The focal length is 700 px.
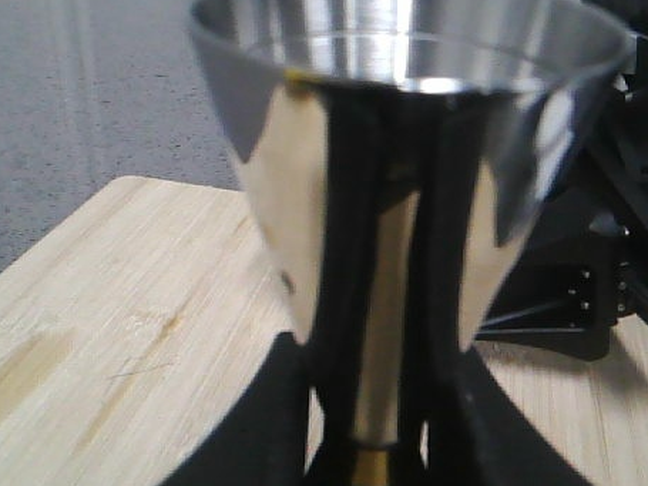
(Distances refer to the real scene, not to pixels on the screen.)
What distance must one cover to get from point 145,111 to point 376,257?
41.8cm

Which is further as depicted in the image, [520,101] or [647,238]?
[647,238]

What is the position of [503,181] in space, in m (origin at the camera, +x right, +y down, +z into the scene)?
(0.018, -0.006, 0.069)

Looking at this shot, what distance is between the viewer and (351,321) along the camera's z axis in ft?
0.268

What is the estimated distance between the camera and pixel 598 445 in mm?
211

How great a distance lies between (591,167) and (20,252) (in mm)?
242

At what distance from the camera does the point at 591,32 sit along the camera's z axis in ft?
0.306

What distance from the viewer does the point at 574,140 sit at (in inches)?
2.96

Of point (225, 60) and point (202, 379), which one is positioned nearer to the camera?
point (225, 60)

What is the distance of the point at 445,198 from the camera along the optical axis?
0.225ft

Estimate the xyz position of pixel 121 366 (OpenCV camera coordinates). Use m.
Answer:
(-0.065, 0.039, 0.237)

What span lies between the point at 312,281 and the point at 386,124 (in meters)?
0.025

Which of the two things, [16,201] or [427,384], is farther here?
[16,201]

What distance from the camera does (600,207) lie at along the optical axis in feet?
0.686

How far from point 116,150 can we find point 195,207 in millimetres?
115

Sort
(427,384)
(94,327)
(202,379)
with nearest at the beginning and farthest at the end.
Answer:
(427,384)
(202,379)
(94,327)

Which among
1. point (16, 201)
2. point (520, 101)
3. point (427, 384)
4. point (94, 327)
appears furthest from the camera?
point (16, 201)

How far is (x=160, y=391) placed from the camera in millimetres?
228

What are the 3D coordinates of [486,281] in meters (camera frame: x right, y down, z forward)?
(0.019, 0.005, 0.082)

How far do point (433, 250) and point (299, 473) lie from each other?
0.090ft

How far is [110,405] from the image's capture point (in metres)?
0.223

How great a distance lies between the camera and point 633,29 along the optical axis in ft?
0.757
